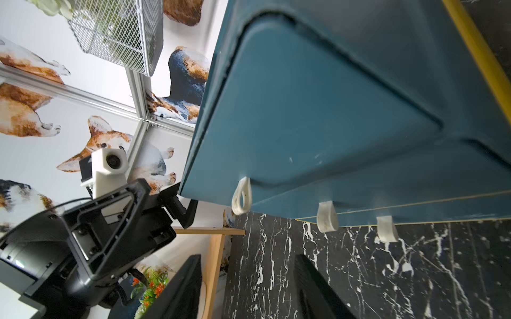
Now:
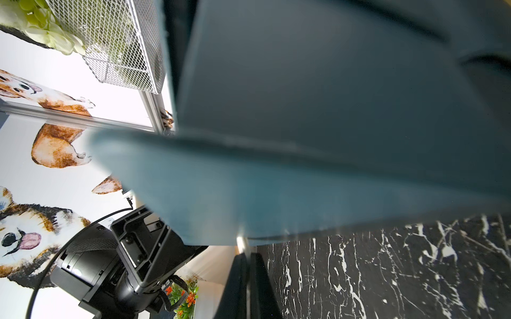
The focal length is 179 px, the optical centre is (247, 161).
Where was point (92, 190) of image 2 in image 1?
[57, 166]
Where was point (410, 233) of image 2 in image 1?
[377, 248]
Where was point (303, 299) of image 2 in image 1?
[273, 297]
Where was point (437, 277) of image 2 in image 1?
[395, 288]
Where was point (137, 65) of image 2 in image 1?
[131, 42]
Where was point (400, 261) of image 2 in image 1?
[366, 272]
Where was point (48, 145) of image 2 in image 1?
[5, 108]
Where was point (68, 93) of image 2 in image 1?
[37, 53]
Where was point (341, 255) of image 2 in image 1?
[314, 260]
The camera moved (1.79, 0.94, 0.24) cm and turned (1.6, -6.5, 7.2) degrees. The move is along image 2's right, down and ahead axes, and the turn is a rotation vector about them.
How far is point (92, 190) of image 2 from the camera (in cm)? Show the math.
Match in image 1: (57, 166)
Lens distortion: small
Corrected for the turn = (57, 166) rotated by (-1.6, 6.5, -7.2) degrees = (97, 190)
Disparity in x = 97 - 92 = 5 px, too small to triangulate
Depth by eye ~ 64.5 cm
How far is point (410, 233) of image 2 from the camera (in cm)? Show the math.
Match in image 1: (377, 248)
Lens distortion: small, but non-square pixels can throw off triangulation
Depth by eye ~ 18.5 cm
